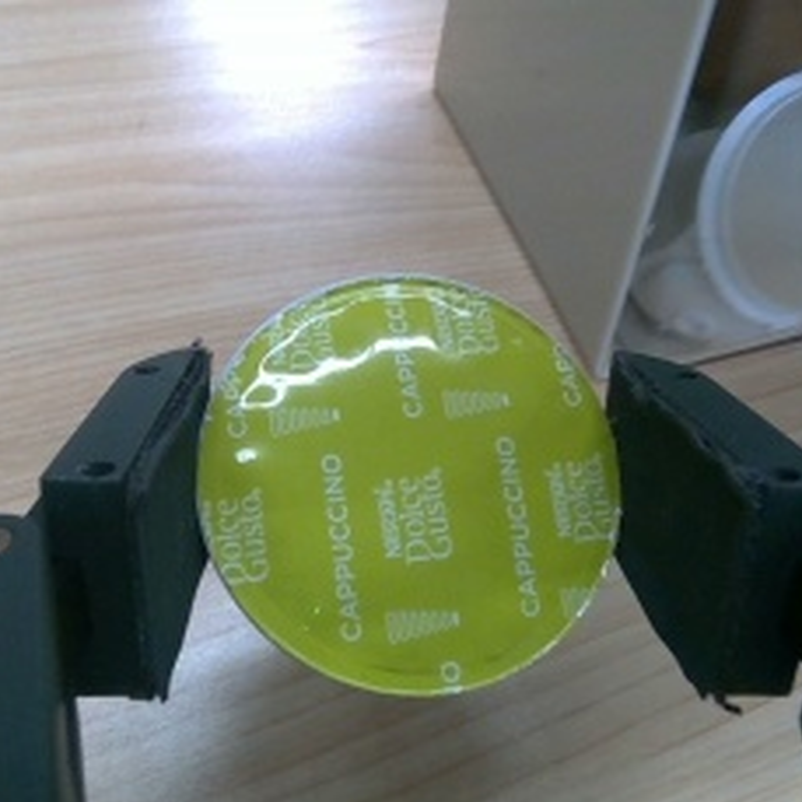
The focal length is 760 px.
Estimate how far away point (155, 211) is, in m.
0.212
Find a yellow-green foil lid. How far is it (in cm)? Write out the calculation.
Pixel: (408, 481)
Endpoints: (201, 486), (618, 486)
Span in pixels = 618 − 201 = 417 px
True span ≈ 4.9 cm
Depth = focal length × true span / span in pixels = 760 × 4.9 / 417 = 8.9 cm
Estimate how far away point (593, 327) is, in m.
0.187
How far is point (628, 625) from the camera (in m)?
0.157
